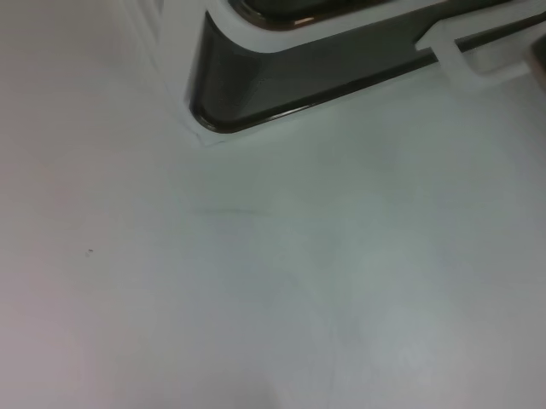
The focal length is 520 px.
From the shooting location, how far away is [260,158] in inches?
10.63

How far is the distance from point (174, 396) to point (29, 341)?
72mm

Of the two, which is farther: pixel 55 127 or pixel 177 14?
pixel 55 127

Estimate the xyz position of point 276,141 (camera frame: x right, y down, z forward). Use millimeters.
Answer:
(2, -36, 272)

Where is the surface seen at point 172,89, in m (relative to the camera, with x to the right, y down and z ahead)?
(-0.048, -0.059, 0.255)

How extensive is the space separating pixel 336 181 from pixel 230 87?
0.088 metres

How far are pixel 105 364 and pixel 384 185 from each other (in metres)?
0.166

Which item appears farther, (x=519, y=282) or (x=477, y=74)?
(x=519, y=282)

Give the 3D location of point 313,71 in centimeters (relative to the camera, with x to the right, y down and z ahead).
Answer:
(1.8, -6.0, 22.5)

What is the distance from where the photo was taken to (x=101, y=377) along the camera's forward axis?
24.8 centimetres

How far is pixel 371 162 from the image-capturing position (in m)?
0.279

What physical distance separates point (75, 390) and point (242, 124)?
0.148 m

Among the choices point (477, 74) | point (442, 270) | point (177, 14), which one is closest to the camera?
point (177, 14)

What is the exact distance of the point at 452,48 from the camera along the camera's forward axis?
0.779 feet

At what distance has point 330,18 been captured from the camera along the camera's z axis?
0.572 feet

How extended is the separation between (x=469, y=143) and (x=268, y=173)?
11.4 cm

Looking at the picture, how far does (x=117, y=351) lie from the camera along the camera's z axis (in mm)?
250

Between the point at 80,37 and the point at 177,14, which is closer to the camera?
the point at 177,14

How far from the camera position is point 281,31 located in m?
0.169

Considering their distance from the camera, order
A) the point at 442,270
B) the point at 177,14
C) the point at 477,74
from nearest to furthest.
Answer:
the point at 177,14 < the point at 477,74 < the point at 442,270

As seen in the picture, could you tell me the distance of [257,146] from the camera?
10.64 inches

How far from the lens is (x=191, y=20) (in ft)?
0.622
